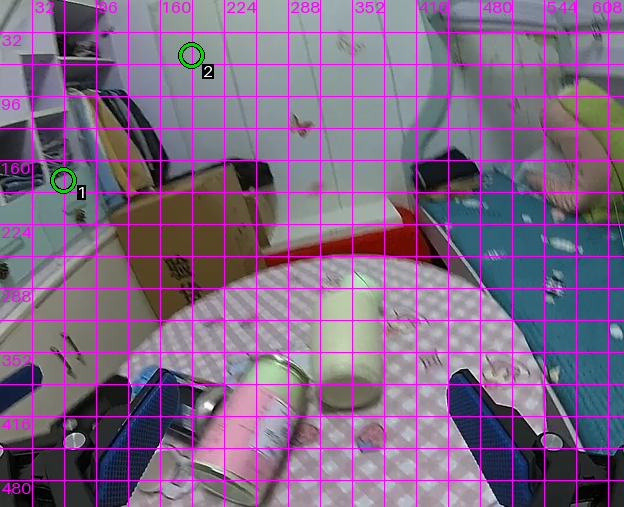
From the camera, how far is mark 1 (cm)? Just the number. 98
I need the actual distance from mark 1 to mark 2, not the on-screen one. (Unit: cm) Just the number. 96
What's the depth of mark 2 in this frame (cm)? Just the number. 146
